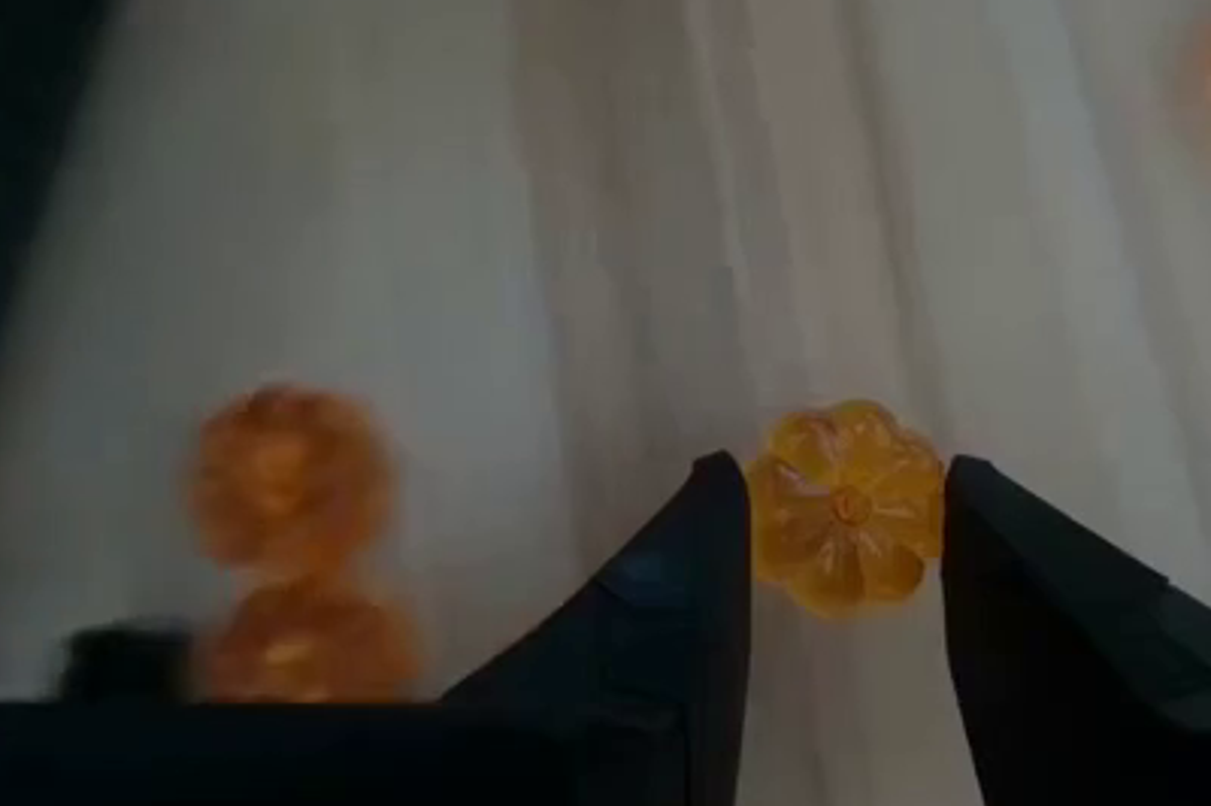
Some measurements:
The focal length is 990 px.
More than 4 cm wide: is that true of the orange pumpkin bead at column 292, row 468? Nope.
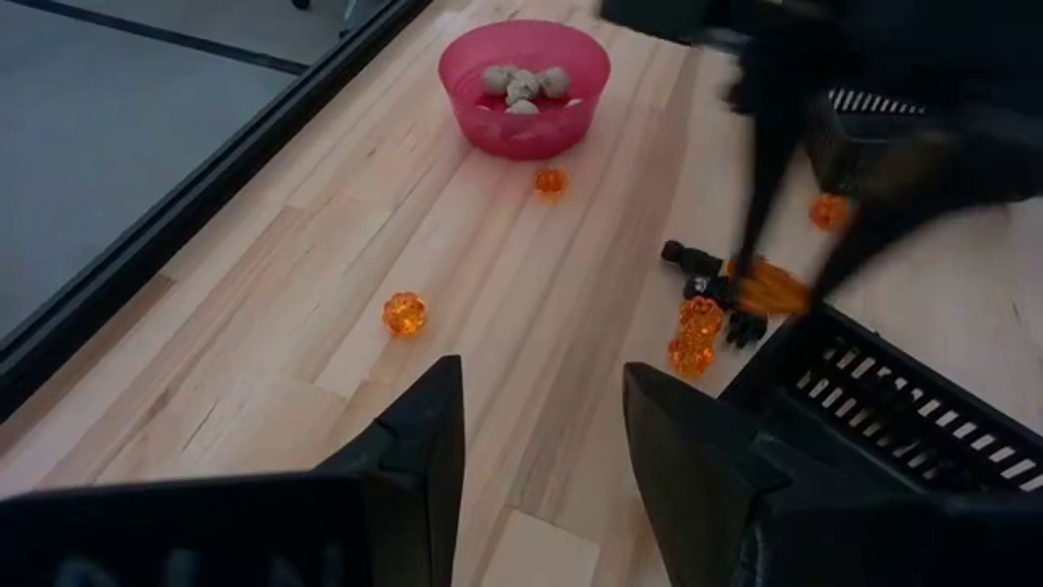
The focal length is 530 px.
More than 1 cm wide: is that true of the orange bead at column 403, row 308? Yep.
